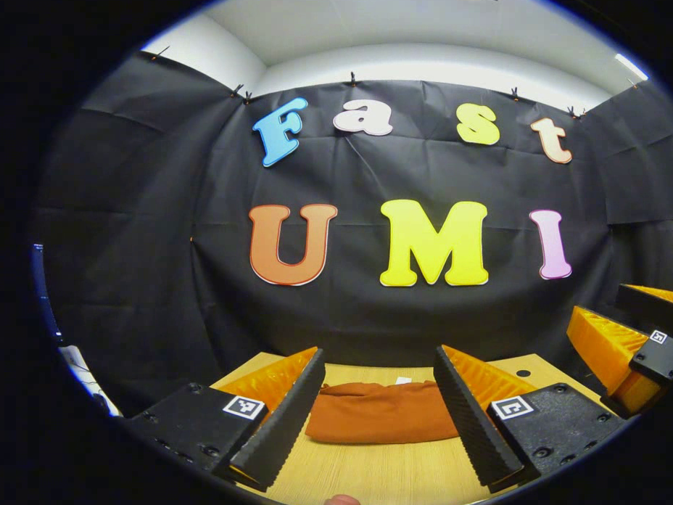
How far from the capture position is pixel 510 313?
1.967 ft

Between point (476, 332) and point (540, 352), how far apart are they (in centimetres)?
36.4

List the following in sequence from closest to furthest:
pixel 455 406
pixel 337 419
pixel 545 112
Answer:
pixel 455 406 → pixel 337 419 → pixel 545 112

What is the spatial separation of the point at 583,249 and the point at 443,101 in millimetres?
929

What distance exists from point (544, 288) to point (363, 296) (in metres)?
0.659

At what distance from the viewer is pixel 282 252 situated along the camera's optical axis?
2.486ft

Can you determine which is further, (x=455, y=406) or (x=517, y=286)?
(x=517, y=286)

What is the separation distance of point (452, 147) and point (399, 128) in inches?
8.53

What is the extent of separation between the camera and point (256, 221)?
77.7 centimetres

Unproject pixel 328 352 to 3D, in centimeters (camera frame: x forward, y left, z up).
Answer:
(74.3, 4.4, -39.4)

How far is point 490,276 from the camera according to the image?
2.051ft

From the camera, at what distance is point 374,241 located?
70.9cm

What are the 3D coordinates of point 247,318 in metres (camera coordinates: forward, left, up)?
(0.796, 0.343, -0.273)

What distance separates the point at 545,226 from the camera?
1.912 feet

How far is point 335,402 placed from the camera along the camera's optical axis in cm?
48.6

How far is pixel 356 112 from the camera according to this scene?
2.487 feet

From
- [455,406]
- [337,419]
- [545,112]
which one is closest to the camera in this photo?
[455,406]

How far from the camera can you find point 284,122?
80.1 cm

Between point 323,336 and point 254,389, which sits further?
point 323,336

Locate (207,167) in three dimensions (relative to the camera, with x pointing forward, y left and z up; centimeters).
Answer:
(82.0, 57.3, 39.9)

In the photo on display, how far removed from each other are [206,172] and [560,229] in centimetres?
144.8

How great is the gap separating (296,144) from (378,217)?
1.488ft

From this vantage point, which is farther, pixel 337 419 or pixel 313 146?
pixel 313 146
